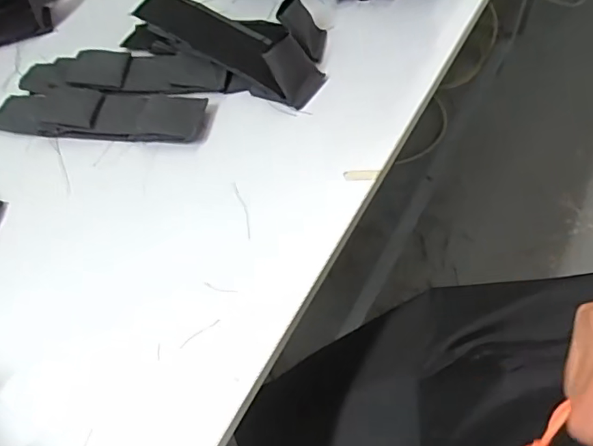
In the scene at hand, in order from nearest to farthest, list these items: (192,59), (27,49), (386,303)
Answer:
(192,59), (27,49), (386,303)

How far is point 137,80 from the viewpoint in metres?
0.498

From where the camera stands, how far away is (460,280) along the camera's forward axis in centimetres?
123.8

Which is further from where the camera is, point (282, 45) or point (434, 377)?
point (282, 45)

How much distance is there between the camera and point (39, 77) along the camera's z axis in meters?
0.515

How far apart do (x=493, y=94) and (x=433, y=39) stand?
1.017 m

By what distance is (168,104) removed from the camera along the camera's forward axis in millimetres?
475

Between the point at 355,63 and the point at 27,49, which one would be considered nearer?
the point at 355,63

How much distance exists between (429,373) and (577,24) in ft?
5.159

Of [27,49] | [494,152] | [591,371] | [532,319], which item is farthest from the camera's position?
[494,152]

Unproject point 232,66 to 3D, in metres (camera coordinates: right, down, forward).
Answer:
(-0.058, -0.143, 0.478)

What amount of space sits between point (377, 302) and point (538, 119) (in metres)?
0.711

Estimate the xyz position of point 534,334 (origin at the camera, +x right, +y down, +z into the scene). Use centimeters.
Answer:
(17.6, 8.3, 38.4)

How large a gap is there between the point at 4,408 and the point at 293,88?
0.329 metres

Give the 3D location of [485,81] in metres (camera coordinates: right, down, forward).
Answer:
(0.502, -0.373, 1.385)

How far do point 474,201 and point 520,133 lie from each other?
0.223m

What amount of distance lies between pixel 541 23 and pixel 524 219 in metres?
0.551

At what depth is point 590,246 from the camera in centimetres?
115.7

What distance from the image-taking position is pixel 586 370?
220 millimetres

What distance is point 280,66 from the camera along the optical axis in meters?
0.452

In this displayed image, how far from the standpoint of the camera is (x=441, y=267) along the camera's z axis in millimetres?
1195

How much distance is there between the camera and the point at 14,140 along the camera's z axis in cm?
48.7

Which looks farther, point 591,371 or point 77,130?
point 77,130
